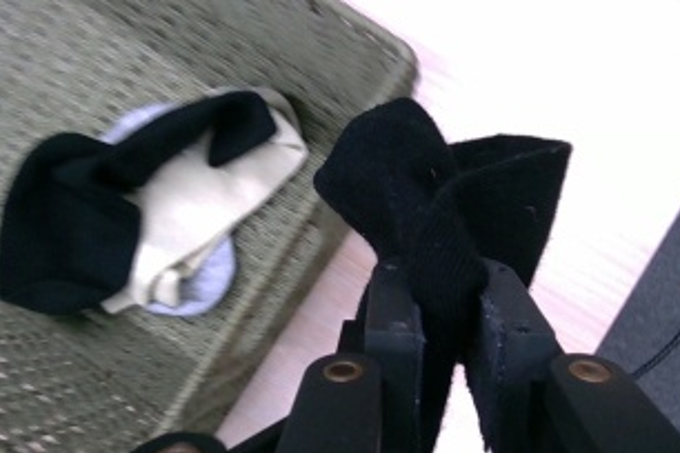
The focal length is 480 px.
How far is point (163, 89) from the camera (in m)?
0.34
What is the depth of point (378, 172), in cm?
11.3
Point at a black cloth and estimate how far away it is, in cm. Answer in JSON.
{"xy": [70, 234], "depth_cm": 30.5}
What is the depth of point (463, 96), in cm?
33.1
